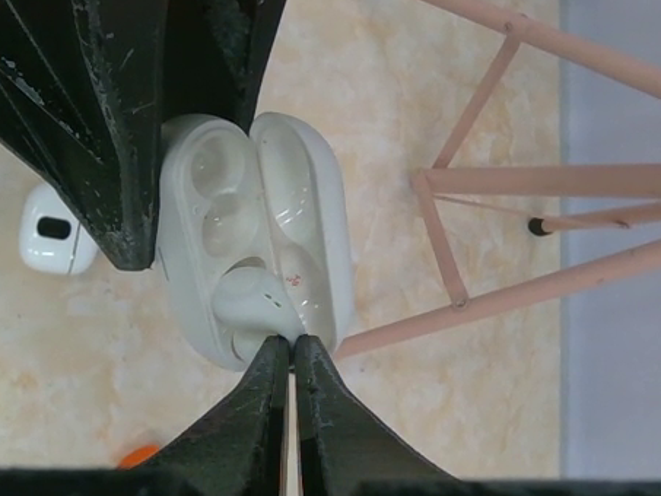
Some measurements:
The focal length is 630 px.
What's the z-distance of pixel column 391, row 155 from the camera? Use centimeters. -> 51 cm
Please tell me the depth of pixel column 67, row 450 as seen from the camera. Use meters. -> 0.40 m
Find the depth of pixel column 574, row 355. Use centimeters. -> 67 cm
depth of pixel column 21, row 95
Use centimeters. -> 13 cm
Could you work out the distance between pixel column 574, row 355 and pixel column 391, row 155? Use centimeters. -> 32 cm
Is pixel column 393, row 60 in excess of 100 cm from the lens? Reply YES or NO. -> NO
